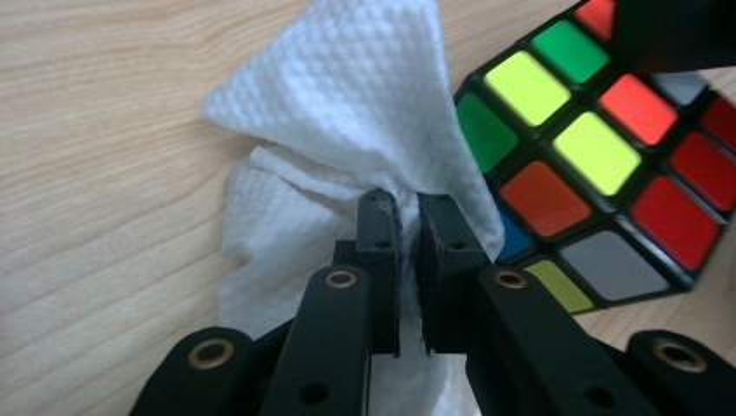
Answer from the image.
Would you say the white embossed tissue at (348, 122) is behind the point at (316, 285), depth-wise, from the camera's view? yep
Which of the two, the point at (290, 302) or the point at (328, 295), is further from the camera? Answer in a sentence. My answer is the point at (290, 302).
Relative to the camera, is the point at (271, 33) farther off than the point at (344, 170)? yep
What distance separates the point at (313, 149) from the camera, in inches? Tell me briefly. About 4 inches.
Tell me the distance between the white embossed tissue at (348, 122) and the point at (271, 33). Measure in inches. Answer in a sentence. The distance is about 3 inches.
How far are the point at (177, 300) and the point at (344, 170) from each other, in inches? Tell me briefly. Looks like 2 inches.
Give the depth of the point at (177, 300) relative to the camera. Measure in inches. Tell me briefly. 4 inches.
